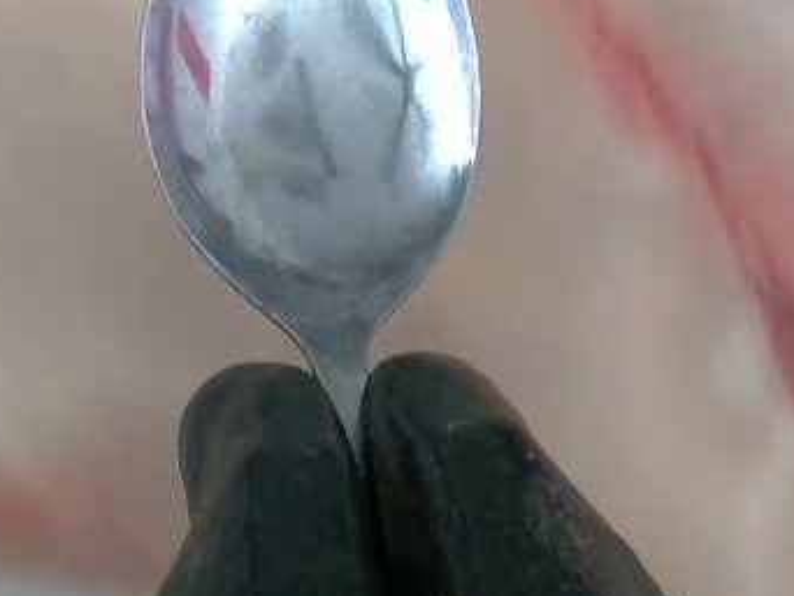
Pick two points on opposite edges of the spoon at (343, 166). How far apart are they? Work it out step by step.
Real size: about 3.8 cm
Edges: (154, 166), (472, 166)
Size in pixels = 472 - 154 = 318 px
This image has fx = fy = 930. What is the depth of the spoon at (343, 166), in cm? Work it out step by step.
Depth = focal length * real size / size in pixels = 930 * 3.8 / 318 = 11.1 cm
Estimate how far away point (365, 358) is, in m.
0.109
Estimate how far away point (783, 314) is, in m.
0.144
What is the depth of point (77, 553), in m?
0.129
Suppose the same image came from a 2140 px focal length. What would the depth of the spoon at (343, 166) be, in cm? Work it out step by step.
Depth = focal length * real size / size in pixels = 2140 * 3.8 / 318 = 25.6 cm
